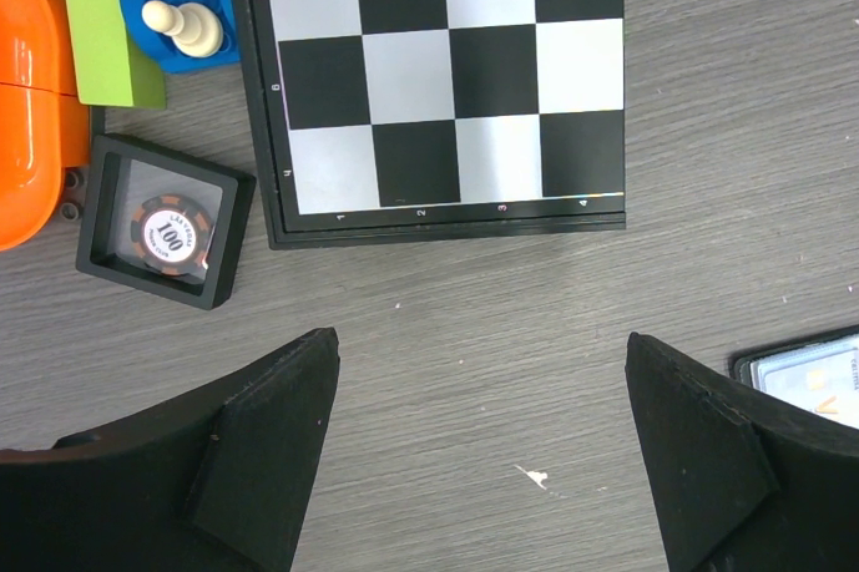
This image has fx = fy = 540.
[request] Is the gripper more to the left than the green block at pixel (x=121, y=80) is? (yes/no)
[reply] No
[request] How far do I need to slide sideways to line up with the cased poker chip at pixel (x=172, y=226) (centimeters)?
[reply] In the left-right direction, the cased poker chip at pixel (x=172, y=226) is displaced from the claw by 15.6 centimeters left.
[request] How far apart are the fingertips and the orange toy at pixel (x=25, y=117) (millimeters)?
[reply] The distance from the fingertips to the orange toy at pixel (x=25, y=117) is 243 millimeters.
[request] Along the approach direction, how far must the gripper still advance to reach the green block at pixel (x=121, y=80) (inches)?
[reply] The approach-axis offset between the TCP and the green block at pixel (x=121, y=80) is 5.5 inches.
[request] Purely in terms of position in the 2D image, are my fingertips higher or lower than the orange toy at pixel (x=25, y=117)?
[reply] The fingertips are lower in the 2D image.
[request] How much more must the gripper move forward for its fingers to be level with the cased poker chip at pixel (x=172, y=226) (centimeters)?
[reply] Measured along the approach axis, the fingertips are short of the cased poker chip at pixel (x=172, y=226) by 11.0 centimeters.
